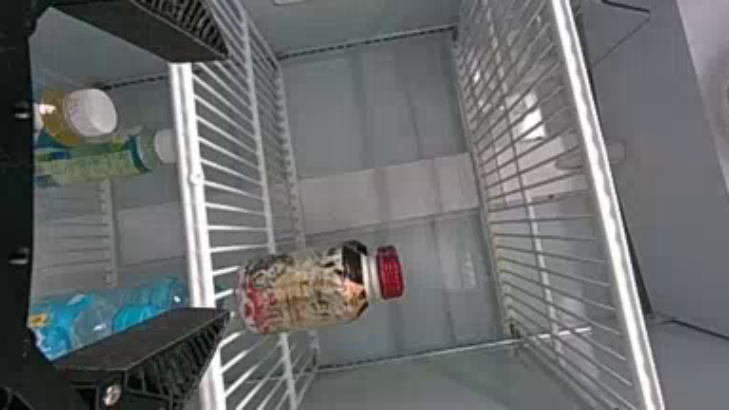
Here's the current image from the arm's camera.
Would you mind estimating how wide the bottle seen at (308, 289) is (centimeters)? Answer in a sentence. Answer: To fit around the bottle seen at (308, 289), the fingers should spread 6.2 cm.
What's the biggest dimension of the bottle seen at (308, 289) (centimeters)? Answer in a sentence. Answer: The length of the bottle seen at (308, 289) is about 13.1 cm.
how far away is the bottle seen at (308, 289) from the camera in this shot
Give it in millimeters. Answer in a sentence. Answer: The bottle seen at (308, 289) has a depth from the camera of 324 mm.
